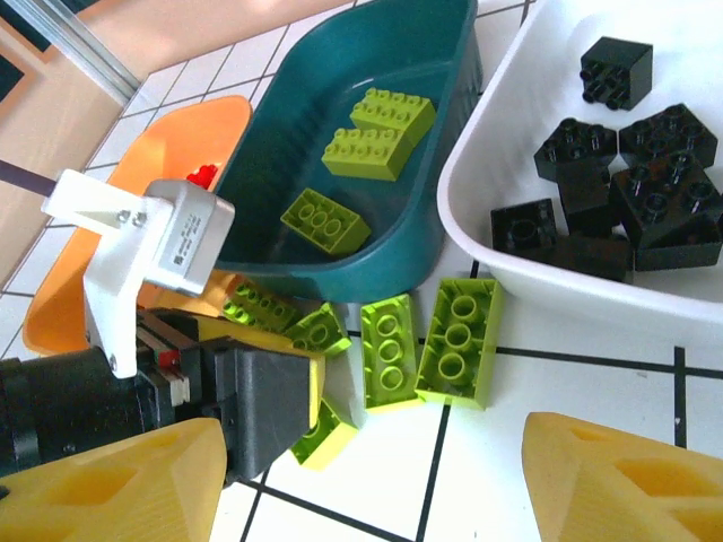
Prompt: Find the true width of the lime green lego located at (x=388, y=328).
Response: ~30 mm

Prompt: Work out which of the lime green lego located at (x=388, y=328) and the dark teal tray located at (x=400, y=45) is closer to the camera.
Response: the lime green lego

